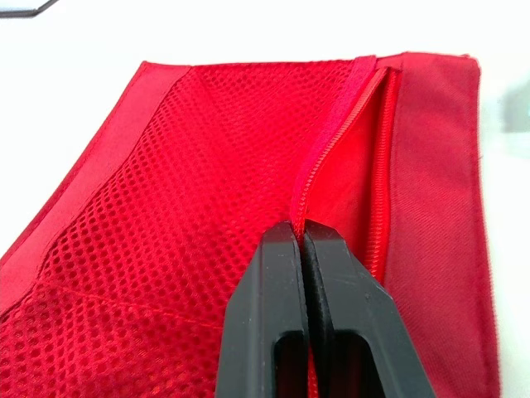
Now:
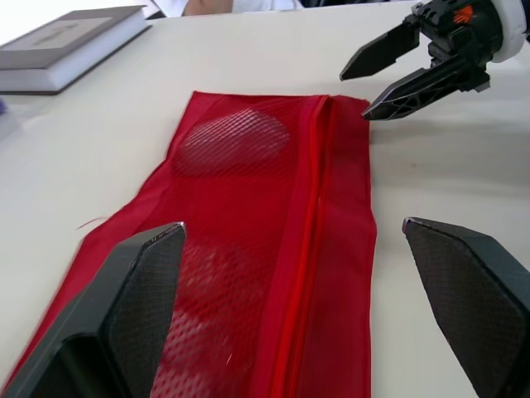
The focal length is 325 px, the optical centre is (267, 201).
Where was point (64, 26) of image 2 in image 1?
out of view
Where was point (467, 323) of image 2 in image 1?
on the gripper
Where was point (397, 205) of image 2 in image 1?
out of view
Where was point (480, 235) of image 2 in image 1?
on the gripper
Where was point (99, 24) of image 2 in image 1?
out of view
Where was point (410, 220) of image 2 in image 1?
on the gripper
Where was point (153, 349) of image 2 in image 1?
on the gripper
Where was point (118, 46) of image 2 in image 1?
out of view
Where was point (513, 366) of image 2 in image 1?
on the gripper
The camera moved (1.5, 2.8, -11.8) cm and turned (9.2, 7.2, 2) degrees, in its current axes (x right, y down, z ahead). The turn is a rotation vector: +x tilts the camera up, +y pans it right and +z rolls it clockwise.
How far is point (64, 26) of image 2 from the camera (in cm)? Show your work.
Same point in image 1: out of view, so can't triangulate
Estimated depth: about 52.9 cm
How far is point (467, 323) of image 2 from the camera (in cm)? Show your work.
Same point in image 1: it moves with the camera, so can't triangulate
Estimated depth: about 7.2 cm
